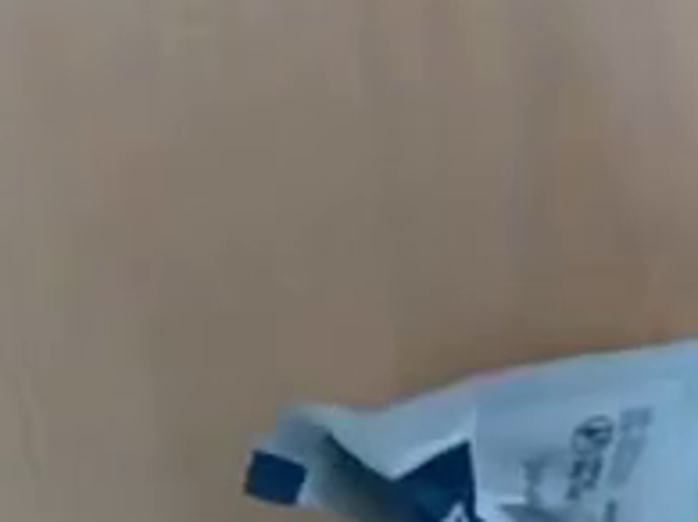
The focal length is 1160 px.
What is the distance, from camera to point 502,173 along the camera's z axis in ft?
0.26

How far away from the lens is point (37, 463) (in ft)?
0.29

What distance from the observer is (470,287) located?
0.08 m

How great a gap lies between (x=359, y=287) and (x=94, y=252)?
0.02 m

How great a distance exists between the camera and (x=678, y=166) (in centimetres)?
7.9

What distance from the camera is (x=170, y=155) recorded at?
8.1 cm

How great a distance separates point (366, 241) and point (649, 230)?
0.02m

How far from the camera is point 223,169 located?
8.1 cm

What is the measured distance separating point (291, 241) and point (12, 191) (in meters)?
0.02

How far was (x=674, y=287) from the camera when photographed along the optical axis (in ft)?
0.27

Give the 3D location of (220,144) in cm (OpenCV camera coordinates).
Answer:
(-0.9, -0.8, 8.0)

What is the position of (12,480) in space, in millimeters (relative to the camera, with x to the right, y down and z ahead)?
(-26, 17, 88)

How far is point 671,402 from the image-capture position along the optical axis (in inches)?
3.35
